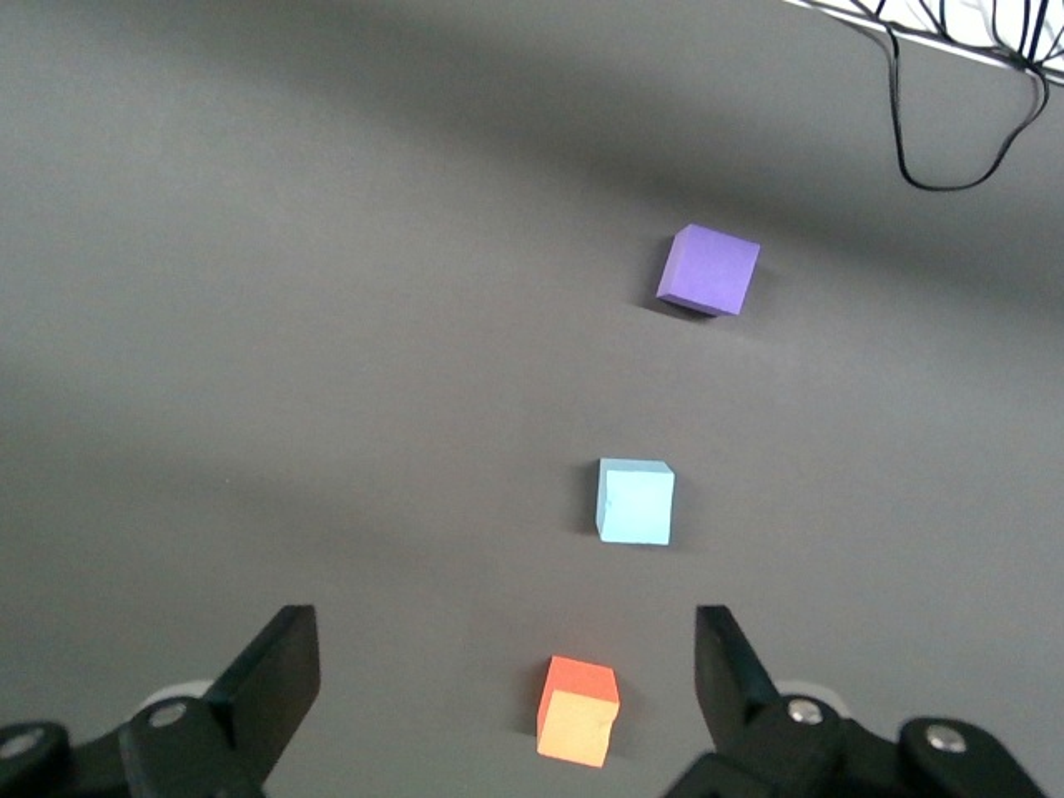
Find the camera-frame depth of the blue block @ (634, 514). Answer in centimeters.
54.4 cm

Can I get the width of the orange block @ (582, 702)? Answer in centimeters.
6.4 cm

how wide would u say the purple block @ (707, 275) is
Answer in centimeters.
6.8 cm

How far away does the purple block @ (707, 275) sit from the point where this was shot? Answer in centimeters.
53.1 cm

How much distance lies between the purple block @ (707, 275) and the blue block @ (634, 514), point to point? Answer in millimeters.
209 mm

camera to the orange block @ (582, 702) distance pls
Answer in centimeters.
56.4 cm

